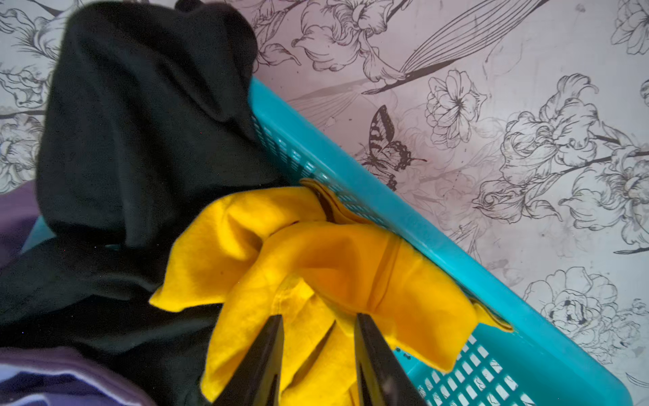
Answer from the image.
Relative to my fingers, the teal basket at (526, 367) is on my right.
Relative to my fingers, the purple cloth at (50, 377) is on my left.
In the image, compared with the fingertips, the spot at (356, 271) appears higher.
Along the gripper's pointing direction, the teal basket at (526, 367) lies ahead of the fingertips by 5 centimetres.
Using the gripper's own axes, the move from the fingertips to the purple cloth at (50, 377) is 15 centimetres left, 5 centimetres down and 1 centimetre forward.
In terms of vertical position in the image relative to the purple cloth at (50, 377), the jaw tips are further up.
